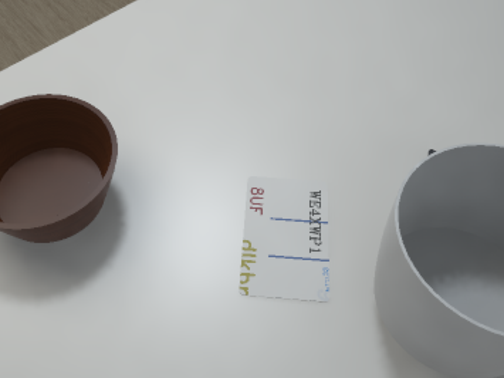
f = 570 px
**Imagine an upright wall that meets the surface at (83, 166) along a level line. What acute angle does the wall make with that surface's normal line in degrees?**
About 0 deg.

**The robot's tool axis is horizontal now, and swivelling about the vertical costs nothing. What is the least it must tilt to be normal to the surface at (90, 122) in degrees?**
About 18 deg.

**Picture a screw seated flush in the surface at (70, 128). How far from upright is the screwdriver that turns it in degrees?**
About 71 deg.

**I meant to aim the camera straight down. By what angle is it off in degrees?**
About 33 deg.

